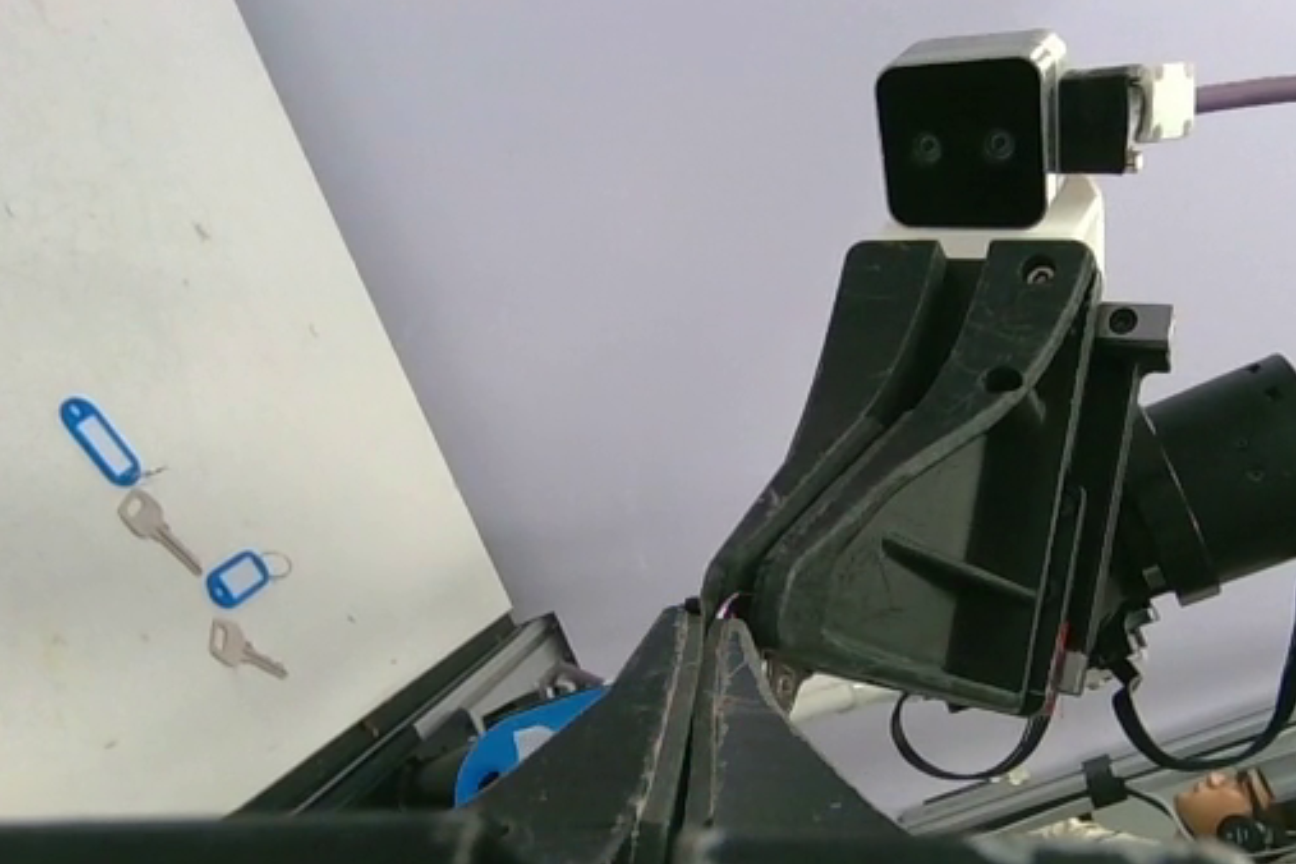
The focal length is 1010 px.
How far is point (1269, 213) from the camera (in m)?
0.73
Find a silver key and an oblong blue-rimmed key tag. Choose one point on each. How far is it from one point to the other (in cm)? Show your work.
Silver key: at (144, 517), depth ≈ 49.7 cm
Oblong blue-rimmed key tag: at (93, 430), depth ≈ 48.5 cm
Difference in the image plane ≈ 4.6 cm
Depth difference = 49.7 − 48.5 = 1.2 cm
Total distance = √(difference in the image plane² + depth difference²) = √(4.6² + 1.2²) = 4.8 cm
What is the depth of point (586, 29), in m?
0.80
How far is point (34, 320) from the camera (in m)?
0.48
